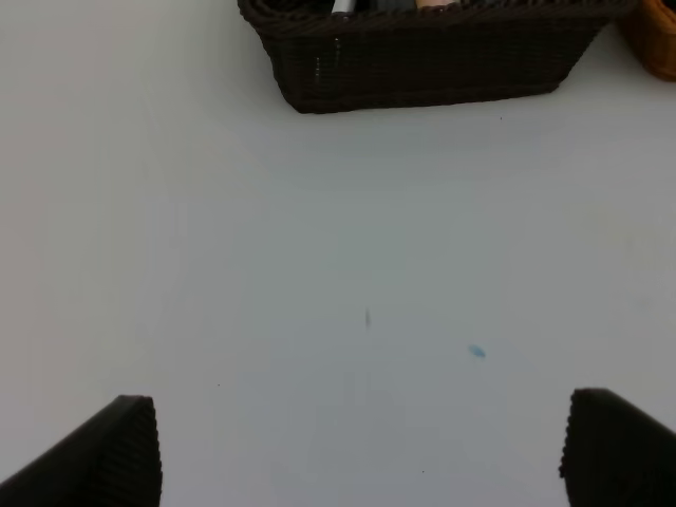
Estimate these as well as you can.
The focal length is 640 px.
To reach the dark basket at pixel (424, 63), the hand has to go right.
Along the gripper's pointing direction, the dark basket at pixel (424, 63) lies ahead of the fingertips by 16.2 in.
